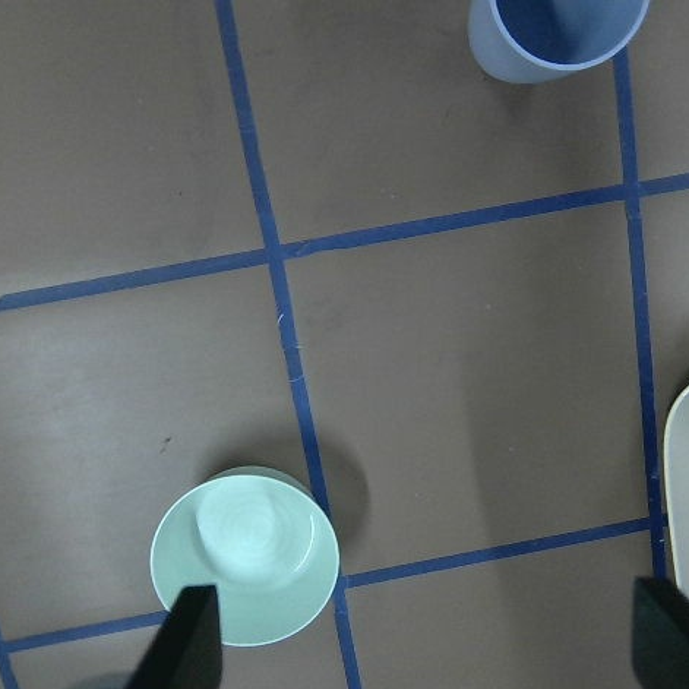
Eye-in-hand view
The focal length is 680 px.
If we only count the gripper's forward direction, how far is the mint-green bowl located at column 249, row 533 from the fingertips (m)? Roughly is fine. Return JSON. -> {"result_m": 0.30}
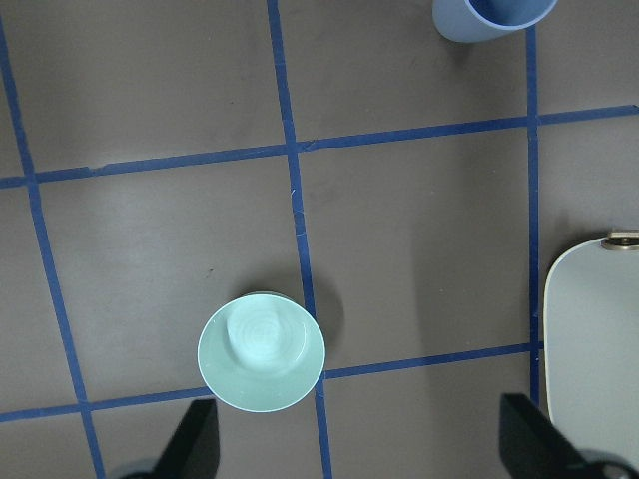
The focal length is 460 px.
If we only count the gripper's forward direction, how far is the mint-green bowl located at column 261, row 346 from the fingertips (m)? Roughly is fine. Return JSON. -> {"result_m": 0.31}
